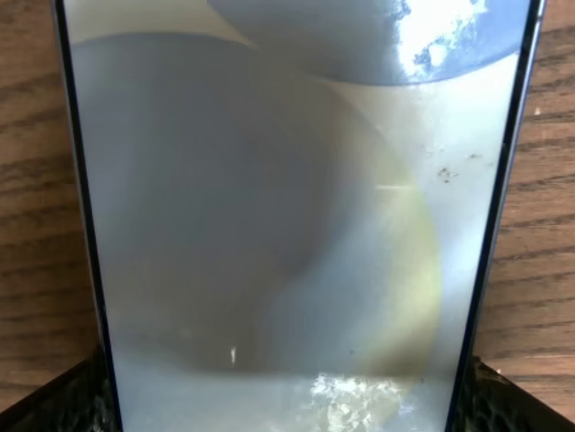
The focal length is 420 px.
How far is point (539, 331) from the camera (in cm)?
9.2
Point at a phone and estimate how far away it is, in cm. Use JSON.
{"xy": [295, 125], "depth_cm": 7.2}
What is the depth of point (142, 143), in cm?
7.3
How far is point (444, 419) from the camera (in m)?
0.092
